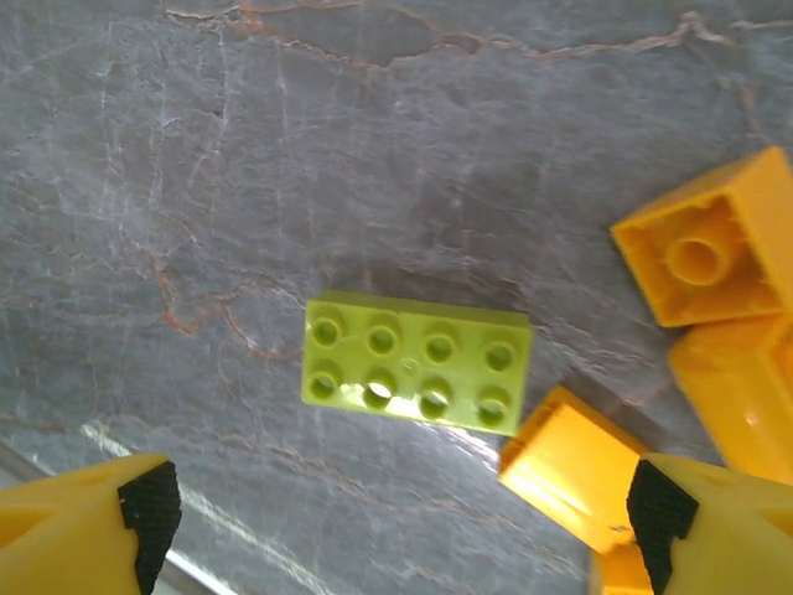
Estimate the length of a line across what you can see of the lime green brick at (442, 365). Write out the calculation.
Physical span ≈ 6.3 cm
Opposite edges: (304, 349), (527, 376)
Span in the image = √((527 - 304)² + (376 - 349)²) = 225 px
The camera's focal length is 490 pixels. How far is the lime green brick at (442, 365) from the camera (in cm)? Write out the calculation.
Depth = focal length × physical span / span in the image = 490 × 6.3 / 225 = 13.7 cm
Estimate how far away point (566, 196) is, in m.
0.139
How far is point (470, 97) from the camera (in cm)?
13.9
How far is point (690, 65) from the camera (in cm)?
12.7
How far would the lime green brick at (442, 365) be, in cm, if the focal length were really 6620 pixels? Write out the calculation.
Depth = focal length × physical span / span in the image = 6620 × 6.3 / 225 = 185.4 cm
